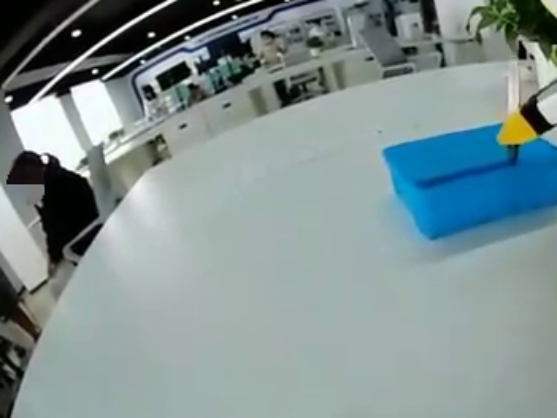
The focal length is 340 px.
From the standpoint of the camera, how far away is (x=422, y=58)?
2.740 m

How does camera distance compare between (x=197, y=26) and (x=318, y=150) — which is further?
(x=197, y=26)

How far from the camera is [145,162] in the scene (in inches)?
144.95

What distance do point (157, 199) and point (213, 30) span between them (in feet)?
18.017

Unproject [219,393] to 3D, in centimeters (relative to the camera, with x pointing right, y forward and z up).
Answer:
(-5.2, 22.9, -13.7)

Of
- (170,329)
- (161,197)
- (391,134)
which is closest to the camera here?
(170,329)

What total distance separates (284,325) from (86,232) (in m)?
1.600

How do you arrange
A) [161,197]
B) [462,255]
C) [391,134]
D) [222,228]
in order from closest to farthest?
[462,255], [222,228], [391,134], [161,197]

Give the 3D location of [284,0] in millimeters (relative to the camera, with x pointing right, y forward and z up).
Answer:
(-134, 4900, 3522)

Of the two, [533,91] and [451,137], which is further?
[533,91]

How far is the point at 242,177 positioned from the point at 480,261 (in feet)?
1.503

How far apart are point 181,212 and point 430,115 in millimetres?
490

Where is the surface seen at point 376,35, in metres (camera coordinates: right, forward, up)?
(0.706, 2.463, 1.483)

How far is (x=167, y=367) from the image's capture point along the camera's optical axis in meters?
0.275

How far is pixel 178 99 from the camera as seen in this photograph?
4897 millimetres

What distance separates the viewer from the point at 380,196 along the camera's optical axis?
0.379 meters

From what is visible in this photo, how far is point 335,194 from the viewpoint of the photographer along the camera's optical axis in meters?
0.421

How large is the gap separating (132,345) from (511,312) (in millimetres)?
367

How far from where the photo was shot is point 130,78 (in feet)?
18.327

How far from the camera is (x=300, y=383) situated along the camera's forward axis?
0.209m

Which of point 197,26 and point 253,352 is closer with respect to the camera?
point 253,352

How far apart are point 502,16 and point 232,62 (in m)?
4.932

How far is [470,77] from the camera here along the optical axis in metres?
0.795
